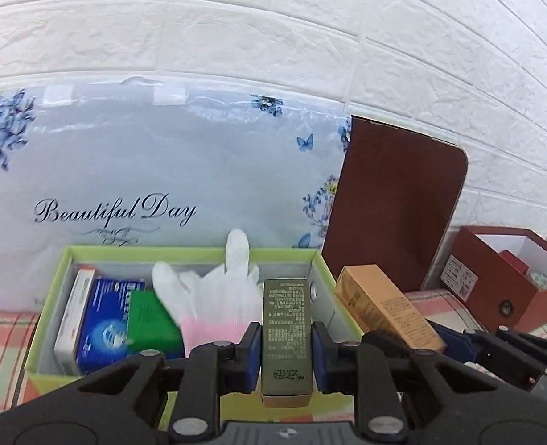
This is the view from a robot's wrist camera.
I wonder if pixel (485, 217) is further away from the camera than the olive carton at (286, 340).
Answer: Yes
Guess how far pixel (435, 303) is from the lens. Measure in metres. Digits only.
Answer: 0.455
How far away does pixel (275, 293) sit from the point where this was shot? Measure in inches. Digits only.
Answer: 5.9
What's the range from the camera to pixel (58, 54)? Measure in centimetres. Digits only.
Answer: 23.3
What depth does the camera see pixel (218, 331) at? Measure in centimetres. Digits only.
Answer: 25.9
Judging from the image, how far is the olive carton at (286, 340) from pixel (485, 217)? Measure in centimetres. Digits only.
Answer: 54.2
